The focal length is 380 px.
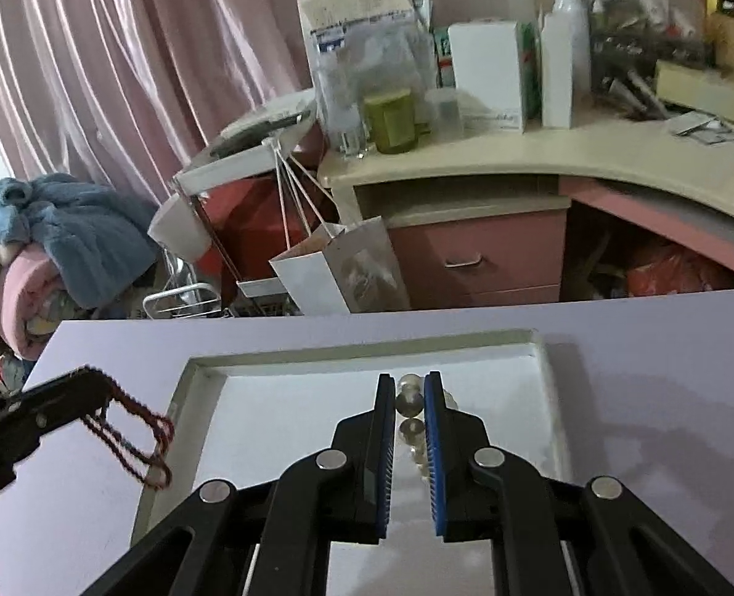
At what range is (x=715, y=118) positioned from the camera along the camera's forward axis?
0.423m

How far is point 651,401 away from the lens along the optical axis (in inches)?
7.87

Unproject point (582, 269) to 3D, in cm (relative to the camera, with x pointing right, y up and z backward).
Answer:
(49.8, 6.6, -78.2)

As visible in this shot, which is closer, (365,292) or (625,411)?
(625,411)

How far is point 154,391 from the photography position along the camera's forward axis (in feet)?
1.128

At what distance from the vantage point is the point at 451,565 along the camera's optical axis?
175 millimetres

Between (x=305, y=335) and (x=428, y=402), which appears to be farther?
(x=305, y=335)

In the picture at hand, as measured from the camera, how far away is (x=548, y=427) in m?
0.215

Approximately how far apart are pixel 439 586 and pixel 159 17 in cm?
111.7

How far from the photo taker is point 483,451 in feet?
0.252

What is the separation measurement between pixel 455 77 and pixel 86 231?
974mm

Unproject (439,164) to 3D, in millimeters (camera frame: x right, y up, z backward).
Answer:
(104, 198, -530)

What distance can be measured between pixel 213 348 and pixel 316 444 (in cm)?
16.9

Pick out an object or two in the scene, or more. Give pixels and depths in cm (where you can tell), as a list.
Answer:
- dark bead strand [140,437]
- white tray [263,418]: 28.6 cm
- cluttered desk [534,149]: 50.7 cm

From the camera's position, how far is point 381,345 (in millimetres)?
282

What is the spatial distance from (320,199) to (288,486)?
595 mm

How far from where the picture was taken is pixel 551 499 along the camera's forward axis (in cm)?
6.2

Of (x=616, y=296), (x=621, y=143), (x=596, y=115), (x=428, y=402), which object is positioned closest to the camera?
(x=428, y=402)
